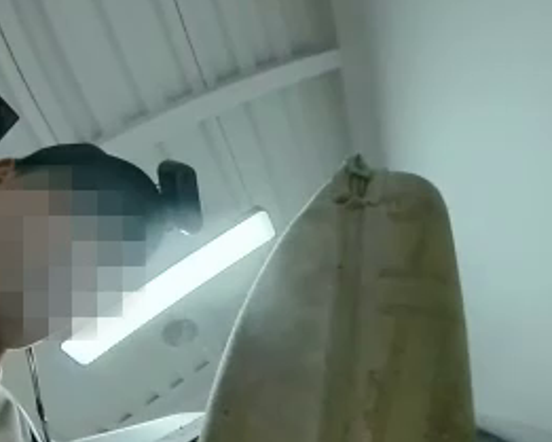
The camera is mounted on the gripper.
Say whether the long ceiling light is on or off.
It is on.
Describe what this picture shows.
Seen from below, a person with a pixelated face is at the left near a tall, stained, yellowish-beige object, with a lit long lamp and a ribbed ceiling above.
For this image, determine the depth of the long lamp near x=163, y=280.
Approx. 1.48 metres.
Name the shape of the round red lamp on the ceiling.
The lamp is long and white, not round and red.
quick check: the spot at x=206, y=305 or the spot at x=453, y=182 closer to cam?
The spot at x=453, y=182.
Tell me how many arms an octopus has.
An octopus has eight arms.
